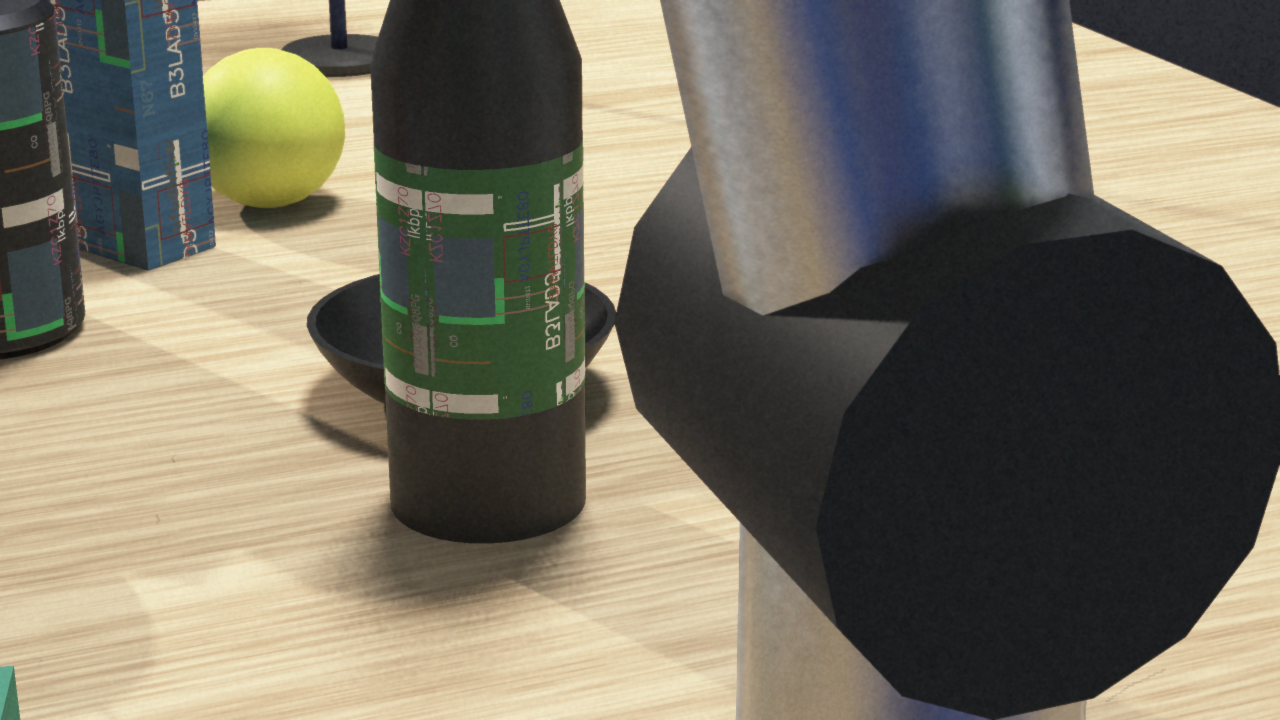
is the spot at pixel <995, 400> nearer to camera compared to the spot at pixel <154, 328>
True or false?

true

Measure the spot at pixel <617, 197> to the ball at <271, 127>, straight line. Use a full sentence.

The ball at <271, 127> lies at a distance from the spot at pixel <617, 197> of about 15.2 cm.

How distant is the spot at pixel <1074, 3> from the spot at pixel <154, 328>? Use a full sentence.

The segment joining the spot at pixel <154, 328> and the spot at pixel <1074, 3> has a length of 300.4 cm.

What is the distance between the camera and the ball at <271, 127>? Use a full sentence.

The estimated depth of the ball at <271, 127> from the camera is 90.2 cm.

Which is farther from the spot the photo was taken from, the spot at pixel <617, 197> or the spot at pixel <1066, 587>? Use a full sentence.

Between the spot at pixel <617, 197> and the spot at pixel <1066, 587>, the object deeper in the scene is the spot at pixel <617, 197>.

